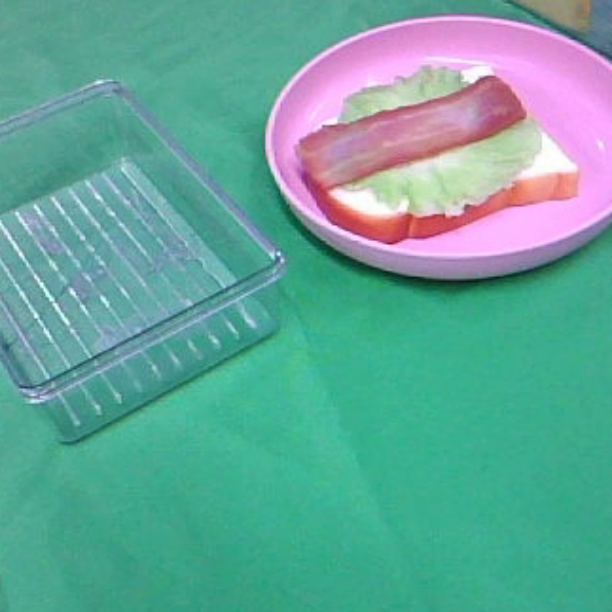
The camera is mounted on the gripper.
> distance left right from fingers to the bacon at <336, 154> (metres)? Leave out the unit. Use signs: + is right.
0.015
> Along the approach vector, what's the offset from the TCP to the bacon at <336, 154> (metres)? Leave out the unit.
0.414
